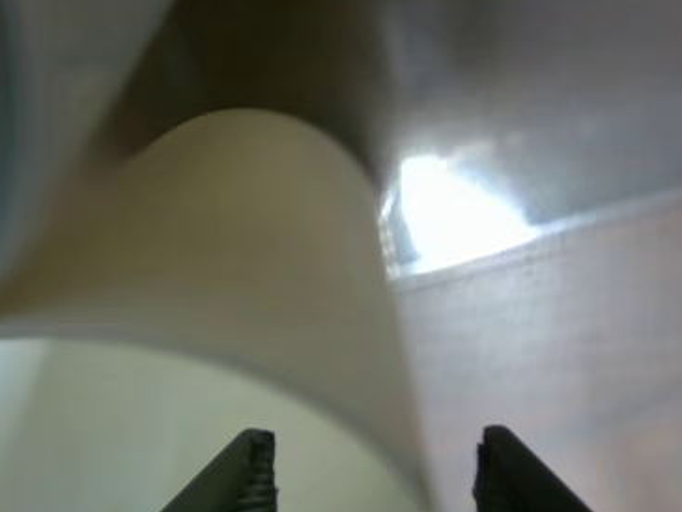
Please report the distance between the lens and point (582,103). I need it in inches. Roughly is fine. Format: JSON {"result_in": 5}
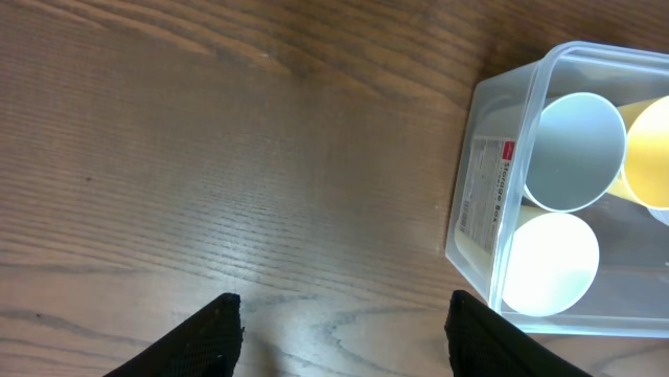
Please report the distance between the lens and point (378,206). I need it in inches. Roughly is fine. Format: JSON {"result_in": 12}
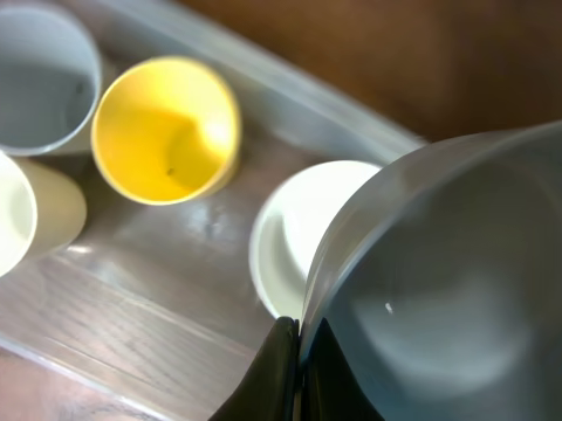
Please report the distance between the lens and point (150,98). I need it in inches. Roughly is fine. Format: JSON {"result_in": 9}
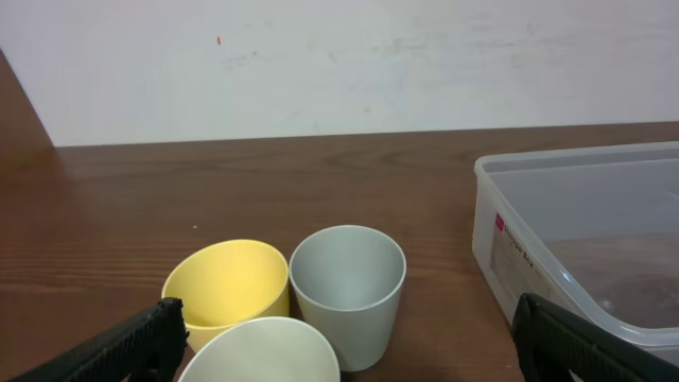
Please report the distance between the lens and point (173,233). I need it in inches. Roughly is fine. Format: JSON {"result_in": 15}
